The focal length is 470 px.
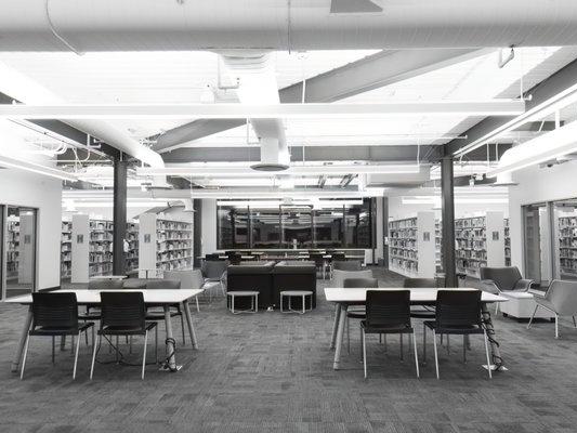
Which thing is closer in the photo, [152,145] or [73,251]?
[152,145]

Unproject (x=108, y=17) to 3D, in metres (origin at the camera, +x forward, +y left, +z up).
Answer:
(2.71, 1.04, 1.15)

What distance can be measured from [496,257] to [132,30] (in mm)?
11528

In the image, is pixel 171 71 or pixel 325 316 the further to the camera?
pixel 325 316

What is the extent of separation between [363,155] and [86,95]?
597 cm

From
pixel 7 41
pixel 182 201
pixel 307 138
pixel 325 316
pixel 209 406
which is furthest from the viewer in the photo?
pixel 182 201

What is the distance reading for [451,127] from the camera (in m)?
8.58

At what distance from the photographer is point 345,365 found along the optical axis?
4.86 meters

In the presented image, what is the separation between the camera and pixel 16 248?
11273 mm

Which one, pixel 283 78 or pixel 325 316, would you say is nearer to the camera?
pixel 283 78

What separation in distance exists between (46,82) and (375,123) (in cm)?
528

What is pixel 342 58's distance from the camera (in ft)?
17.8

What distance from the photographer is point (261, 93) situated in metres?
4.58

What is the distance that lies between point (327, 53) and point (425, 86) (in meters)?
1.98

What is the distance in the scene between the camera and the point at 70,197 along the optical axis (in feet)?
56.8

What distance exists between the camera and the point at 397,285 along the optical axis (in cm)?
1219

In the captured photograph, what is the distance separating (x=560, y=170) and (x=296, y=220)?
42.7 ft

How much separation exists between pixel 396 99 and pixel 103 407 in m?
5.75

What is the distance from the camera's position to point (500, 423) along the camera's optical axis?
3354 mm

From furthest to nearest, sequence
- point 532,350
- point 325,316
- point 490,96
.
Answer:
point 325,316
point 490,96
point 532,350

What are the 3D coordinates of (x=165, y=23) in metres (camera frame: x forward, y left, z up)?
(2.74, 0.73, 1.14)

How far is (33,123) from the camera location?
6.93 metres

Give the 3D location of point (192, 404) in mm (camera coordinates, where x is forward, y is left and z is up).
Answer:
(3788, 783, -1527)
